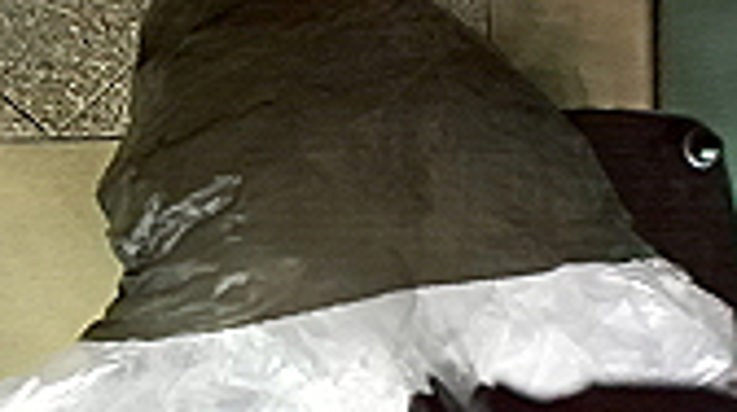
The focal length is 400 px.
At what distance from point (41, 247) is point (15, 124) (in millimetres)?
186

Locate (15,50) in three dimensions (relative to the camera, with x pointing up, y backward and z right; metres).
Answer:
(0.227, -0.580, -0.515)

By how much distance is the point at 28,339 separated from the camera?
58.7 centimetres

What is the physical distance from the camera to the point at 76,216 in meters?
0.61

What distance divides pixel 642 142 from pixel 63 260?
0.83 m

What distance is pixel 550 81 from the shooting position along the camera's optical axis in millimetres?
783

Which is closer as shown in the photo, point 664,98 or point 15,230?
point 15,230

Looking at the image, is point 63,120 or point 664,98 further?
point 664,98

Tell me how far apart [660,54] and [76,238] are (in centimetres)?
114.5

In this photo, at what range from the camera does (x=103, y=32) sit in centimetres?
59.8

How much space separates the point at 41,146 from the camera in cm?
59.3

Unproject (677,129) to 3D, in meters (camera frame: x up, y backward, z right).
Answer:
(0.098, -0.508, 0.395)

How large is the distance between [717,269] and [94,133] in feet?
2.85

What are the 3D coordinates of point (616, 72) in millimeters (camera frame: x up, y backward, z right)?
(279, -830, 517)

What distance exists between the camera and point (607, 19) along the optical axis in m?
0.82

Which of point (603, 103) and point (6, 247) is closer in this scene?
point (6, 247)

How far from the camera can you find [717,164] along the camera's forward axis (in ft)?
1.69

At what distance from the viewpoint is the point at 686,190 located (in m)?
0.50

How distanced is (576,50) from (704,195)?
434mm

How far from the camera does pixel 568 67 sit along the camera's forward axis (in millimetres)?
812

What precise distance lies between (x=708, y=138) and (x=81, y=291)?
0.91 meters
